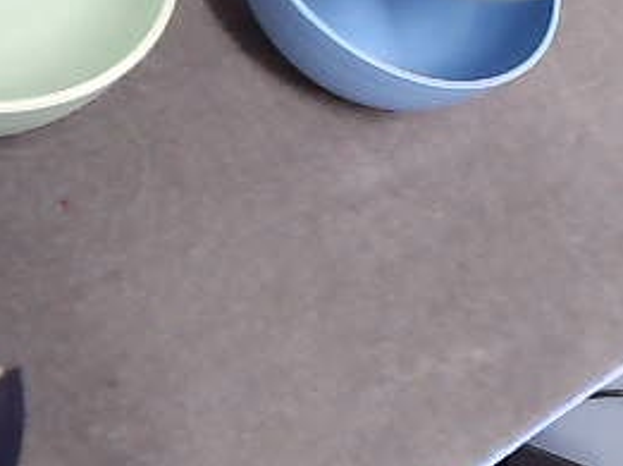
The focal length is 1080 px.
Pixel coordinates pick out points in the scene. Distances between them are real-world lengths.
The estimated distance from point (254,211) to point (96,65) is eight centimetres.
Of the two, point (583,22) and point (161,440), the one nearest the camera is point (161,440).
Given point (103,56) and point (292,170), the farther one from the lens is point (292,170).
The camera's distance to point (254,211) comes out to forty centimetres.
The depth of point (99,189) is thirty-eight centimetres.
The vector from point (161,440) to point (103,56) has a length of twelve centimetres.
